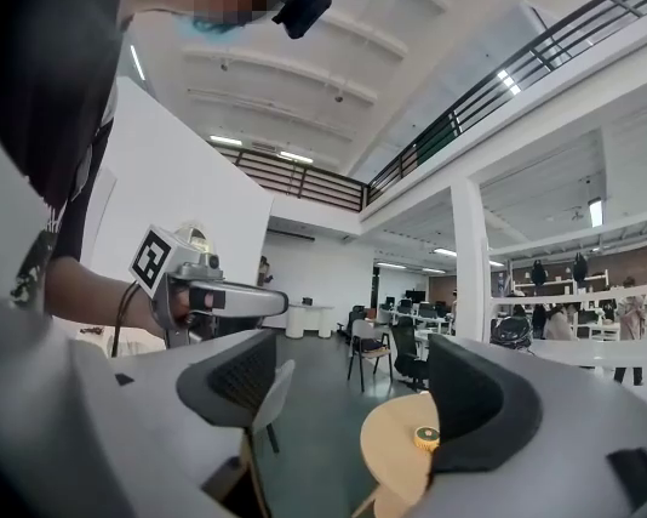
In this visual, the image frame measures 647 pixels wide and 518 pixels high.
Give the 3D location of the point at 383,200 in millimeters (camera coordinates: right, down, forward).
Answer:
(1010, -994, 2917)

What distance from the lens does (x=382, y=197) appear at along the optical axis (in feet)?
9.76

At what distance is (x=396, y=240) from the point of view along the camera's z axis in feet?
13.73

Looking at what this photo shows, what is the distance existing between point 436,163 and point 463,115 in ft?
3.32

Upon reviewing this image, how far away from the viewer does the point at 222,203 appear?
68.92 inches

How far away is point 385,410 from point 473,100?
334.1 centimetres

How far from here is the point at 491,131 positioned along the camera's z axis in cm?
103.4

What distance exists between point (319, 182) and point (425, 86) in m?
2.98

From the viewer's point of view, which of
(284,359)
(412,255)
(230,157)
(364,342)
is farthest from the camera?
(412,255)

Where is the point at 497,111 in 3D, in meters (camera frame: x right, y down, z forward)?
(1.524, -1.336, 0.907)

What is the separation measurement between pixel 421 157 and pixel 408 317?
2.61 metres

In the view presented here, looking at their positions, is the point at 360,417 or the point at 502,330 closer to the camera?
the point at 502,330

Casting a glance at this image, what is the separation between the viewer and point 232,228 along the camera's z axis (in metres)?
1.78

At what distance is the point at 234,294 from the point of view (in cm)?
19.1

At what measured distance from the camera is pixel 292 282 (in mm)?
4673

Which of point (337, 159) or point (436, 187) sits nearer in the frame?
point (436, 187)

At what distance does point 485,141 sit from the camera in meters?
1.16

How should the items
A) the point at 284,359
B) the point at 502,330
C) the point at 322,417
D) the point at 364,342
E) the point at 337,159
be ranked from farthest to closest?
the point at 337,159 → the point at 284,359 → the point at 364,342 → the point at 322,417 → the point at 502,330

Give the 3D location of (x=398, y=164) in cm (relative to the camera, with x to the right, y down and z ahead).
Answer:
(140.1, -182.4, 307.6)

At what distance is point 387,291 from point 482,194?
4.64 metres

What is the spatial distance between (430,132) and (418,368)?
11.553 feet

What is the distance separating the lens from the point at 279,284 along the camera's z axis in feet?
15.05

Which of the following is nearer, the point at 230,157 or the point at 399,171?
the point at 399,171
